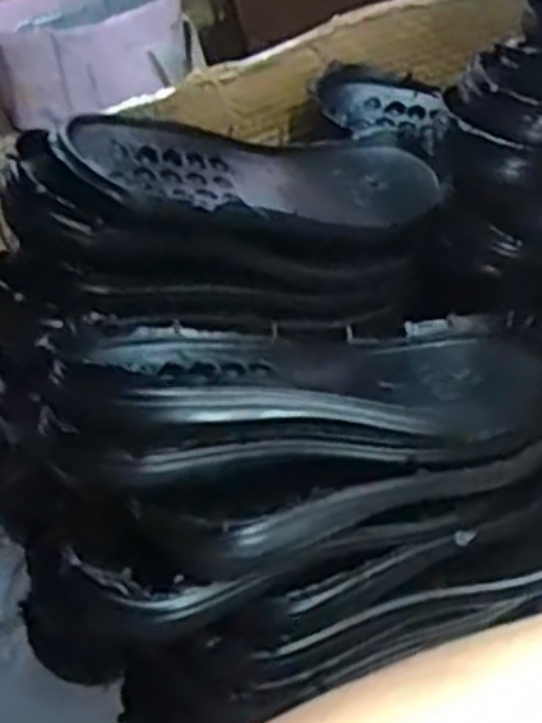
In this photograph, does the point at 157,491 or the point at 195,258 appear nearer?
the point at 157,491

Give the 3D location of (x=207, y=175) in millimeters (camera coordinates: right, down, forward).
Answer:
(-37, -107, 554)

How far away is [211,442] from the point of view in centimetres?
44.9

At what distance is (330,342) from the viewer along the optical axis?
542 mm

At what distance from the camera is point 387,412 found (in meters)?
0.47

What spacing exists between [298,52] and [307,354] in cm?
26.1

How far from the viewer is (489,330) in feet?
1.85

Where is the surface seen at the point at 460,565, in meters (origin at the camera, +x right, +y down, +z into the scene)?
(0.098, 0.105, 0.509)

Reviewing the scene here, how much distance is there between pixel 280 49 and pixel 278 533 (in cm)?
37.8

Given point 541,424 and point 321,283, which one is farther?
point 321,283

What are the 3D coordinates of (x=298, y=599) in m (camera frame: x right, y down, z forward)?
(0.014, 0.112, 0.476)

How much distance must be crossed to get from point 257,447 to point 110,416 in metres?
0.07

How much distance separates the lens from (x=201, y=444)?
0.45 metres

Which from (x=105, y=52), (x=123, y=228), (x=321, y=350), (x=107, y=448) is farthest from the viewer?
(x=105, y=52)

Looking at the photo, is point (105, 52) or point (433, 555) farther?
point (105, 52)

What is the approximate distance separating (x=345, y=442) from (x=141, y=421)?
0.10m

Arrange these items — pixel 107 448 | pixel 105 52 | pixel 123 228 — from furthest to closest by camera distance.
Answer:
pixel 105 52 → pixel 123 228 → pixel 107 448

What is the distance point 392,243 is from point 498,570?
0.637 ft

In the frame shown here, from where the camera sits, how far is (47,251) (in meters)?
0.52

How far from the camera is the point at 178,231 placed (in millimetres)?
502

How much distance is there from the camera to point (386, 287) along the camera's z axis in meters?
0.59

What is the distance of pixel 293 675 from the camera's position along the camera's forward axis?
1.626ft

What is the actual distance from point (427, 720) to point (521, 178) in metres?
0.28
